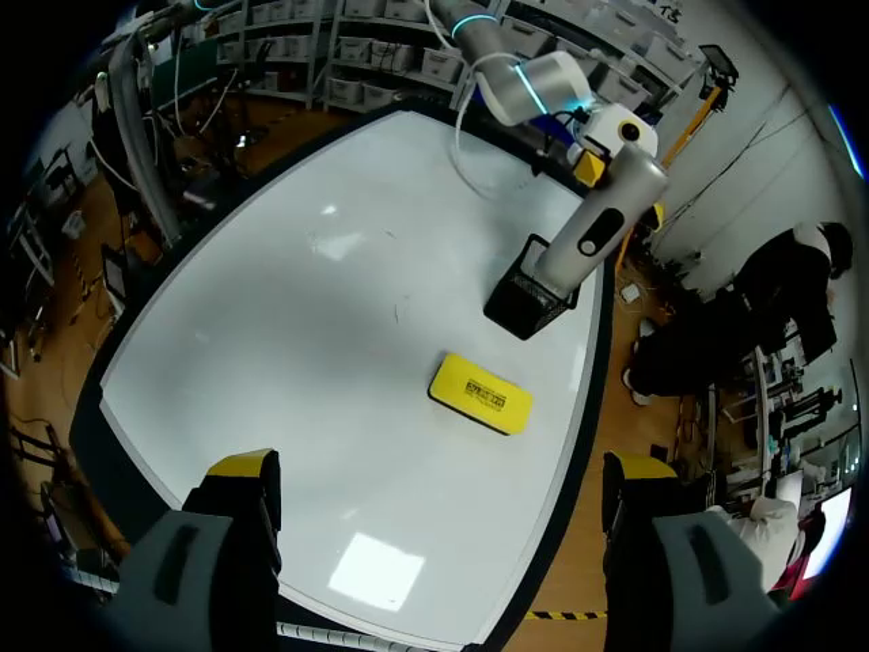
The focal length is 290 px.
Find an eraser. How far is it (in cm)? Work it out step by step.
Pixel: (479, 391)
Edge pixels: (470, 419), (493, 374)
Apparent size = sqrt((493 - 470)**2 + (419 - 374)**2) = 51 px
Actual size ~ 5.4 cm
Depth = focal length * actual size / apparent size = 290 * 5.4 / 51 = 30.7 cm
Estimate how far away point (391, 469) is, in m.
0.258
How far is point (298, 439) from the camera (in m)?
0.244
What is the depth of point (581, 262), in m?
0.239
